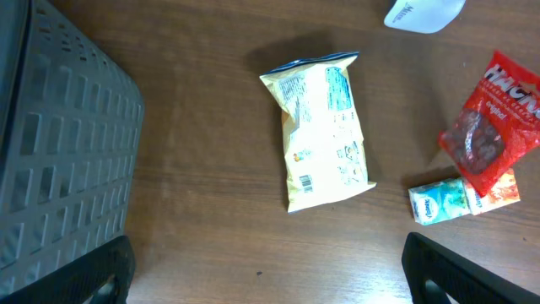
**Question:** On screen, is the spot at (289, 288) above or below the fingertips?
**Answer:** In the photo, the spot at (289, 288) is below the fingertips.

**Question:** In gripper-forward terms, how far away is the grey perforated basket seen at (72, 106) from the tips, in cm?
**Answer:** It's 14 cm.

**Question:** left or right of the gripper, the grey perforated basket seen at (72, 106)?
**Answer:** Left, no doubt.

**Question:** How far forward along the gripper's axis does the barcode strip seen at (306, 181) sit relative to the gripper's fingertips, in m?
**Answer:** The barcode strip seen at (306, 181) is 0.26 m ahead.

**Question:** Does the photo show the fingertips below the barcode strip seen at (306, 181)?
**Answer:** Yes.

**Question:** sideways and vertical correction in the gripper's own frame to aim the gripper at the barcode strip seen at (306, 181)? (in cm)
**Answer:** The sideways and vertical offset from the gripper's axis to the barcode strip seen at (306, 181) is 5 cm to the right and 13 cm down.

